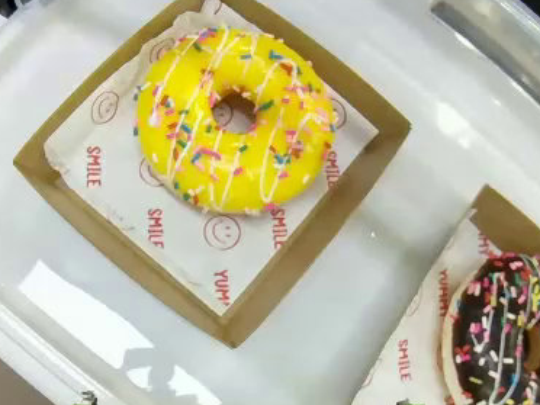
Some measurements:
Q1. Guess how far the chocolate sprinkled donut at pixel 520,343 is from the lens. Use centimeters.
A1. Estimated at 22.8 cm.

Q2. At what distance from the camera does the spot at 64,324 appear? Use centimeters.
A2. The depth is 22.4 cm.

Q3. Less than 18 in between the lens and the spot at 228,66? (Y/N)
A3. Y.

